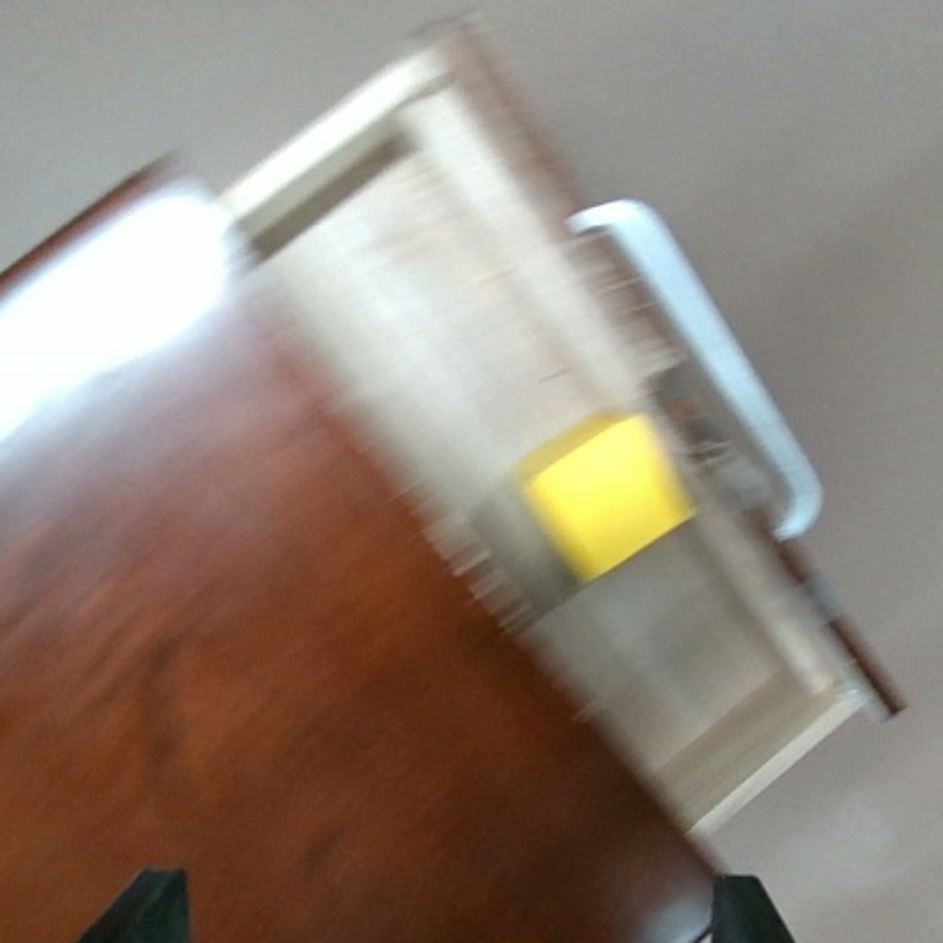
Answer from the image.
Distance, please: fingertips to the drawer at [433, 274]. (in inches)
10.9 inches.
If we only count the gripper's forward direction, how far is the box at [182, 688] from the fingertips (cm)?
13.3 centimetres.
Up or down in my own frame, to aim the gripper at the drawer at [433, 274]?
Up.
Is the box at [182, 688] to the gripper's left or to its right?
Left.
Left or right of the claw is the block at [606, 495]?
Right.
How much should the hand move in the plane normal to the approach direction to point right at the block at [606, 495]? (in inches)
Right: 1.9 inches and up: 2.7 inches.
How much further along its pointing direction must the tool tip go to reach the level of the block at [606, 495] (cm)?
20.1 centimetres.
